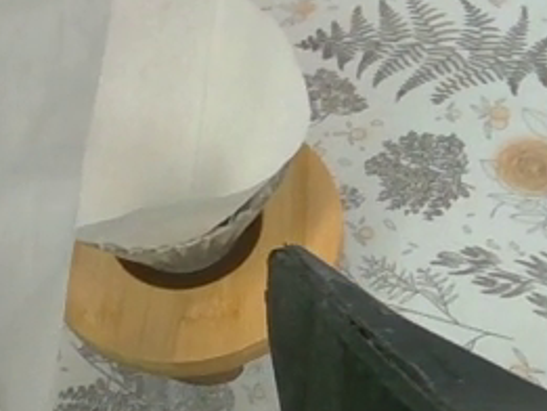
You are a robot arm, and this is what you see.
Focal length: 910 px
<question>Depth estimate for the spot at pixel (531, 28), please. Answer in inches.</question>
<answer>23.7 in.</answer>
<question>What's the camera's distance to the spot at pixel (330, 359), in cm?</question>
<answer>11.1 cm.</answer>
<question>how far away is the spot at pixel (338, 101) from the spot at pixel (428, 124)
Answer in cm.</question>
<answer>5.7 cm.</answer>
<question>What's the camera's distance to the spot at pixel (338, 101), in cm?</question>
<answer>58.1 cm.</answer>
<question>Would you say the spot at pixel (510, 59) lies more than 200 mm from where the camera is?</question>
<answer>Yes.</answer>
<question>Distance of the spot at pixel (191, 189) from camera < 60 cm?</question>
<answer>Yes.</answer>
